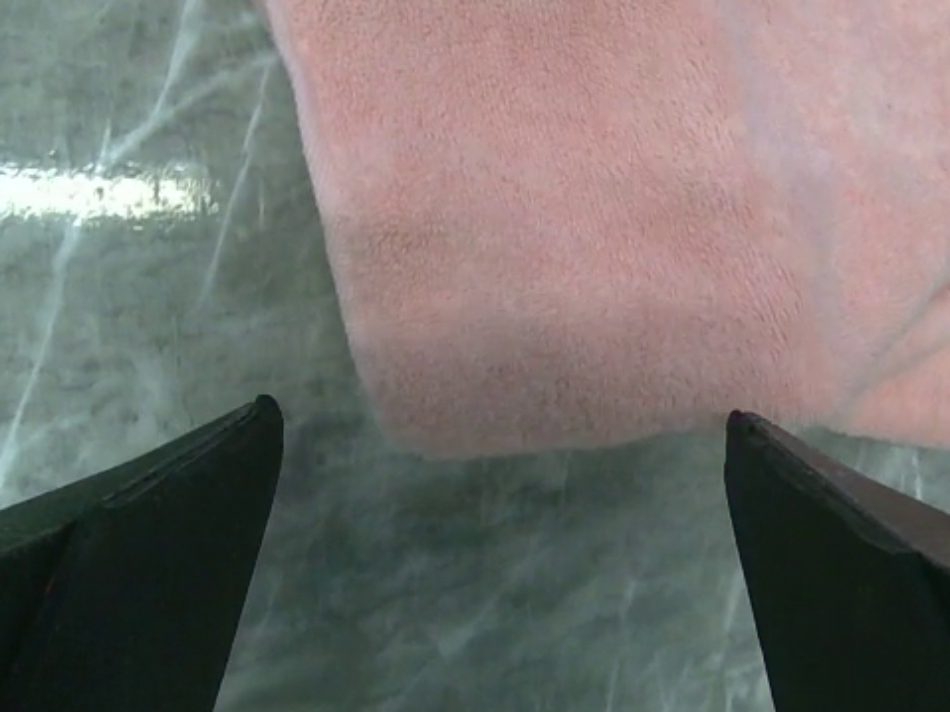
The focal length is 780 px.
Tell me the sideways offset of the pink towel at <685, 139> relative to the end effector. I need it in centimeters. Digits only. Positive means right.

+4.4

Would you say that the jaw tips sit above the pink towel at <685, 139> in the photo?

no

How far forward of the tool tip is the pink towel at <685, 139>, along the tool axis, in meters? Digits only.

0.082

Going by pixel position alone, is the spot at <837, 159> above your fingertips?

yes

